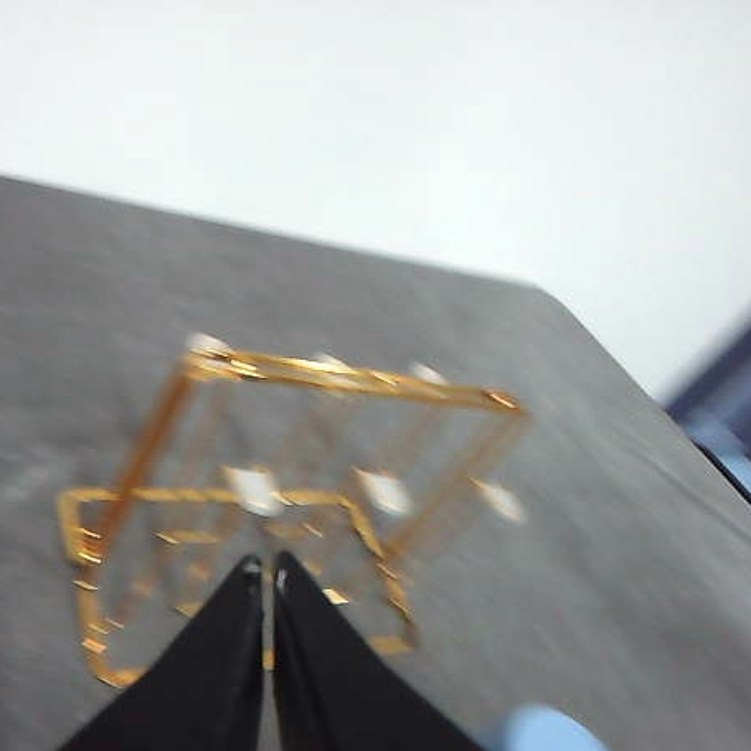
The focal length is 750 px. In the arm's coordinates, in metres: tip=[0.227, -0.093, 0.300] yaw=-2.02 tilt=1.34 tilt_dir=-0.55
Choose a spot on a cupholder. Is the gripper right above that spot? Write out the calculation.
Cupholder: at (289, 497)
Where the gripper would land: below the picture
Offset right in the picture: about 0.130 m
Offset up in the picture: about 0.338 m
Picture right, in the arm's axes = (cos(yaw), sin(yaw)) = (cos(-2.02), sin(-2.02)) = (-0.434, -0.901)
Picture up, in the arm's axes = (-sin(yaw), cos(yaw)) = (0.901, -0.434)
Move = offset right * picture right + offset up * picture up = 0.130 * (-0.434, -0.901) + 0.338 * (0.901, -0.434) = (0.248, -0.264) m
Target = tip + move = (0.227, -0.093) + (0.248, -0.264) = (0.475, -0.357) m
Distance to move = sqrt(0.248^2 + (-0.264)^2) = 0.362 m
Lined up (within 0.02 m)? 0.362 >= 0.02, so no
